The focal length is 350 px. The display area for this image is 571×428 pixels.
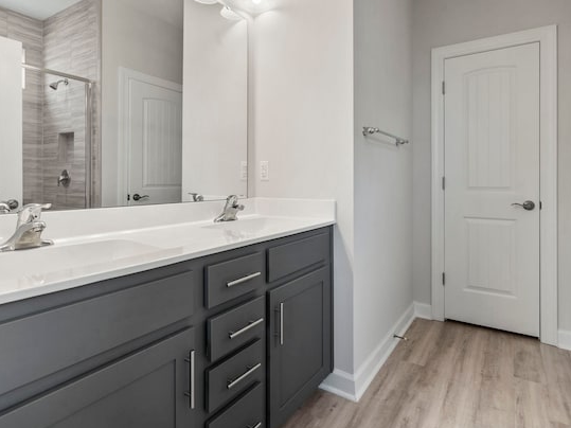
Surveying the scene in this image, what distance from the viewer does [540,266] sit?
227 cm

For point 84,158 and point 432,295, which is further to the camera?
point 432,295

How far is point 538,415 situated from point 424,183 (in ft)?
5.34

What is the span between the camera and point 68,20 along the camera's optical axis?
128cm

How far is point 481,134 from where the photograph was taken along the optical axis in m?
2.45

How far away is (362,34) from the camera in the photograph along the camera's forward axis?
180cm

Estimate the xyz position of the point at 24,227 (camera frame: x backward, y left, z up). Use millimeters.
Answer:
(-1104, 788, -39)

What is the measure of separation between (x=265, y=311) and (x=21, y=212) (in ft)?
2.77

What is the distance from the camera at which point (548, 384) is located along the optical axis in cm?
181

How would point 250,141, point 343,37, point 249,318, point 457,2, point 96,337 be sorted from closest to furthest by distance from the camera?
1. point 96,337
2. point 249,318
3. point 343,37
4. point 250,141
5. point 457,2

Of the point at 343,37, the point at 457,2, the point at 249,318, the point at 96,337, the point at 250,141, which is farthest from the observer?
the point at 457,2

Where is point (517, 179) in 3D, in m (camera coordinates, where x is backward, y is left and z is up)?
(-2.32, -1.60, 0.24)

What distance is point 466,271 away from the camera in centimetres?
256

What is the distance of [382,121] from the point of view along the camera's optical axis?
2095mm

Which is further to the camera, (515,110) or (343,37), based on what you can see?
(515,110)

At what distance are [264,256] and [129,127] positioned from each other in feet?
2.62

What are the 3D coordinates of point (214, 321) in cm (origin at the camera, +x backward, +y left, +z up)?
(-108, 21, -33)

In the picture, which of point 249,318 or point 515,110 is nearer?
point 249,318

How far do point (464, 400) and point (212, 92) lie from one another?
2.04 m

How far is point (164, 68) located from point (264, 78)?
1.93 feet

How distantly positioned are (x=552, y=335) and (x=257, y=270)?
7.13 feet

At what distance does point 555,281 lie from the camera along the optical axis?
2.22 metres

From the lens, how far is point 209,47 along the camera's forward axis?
1.88 m
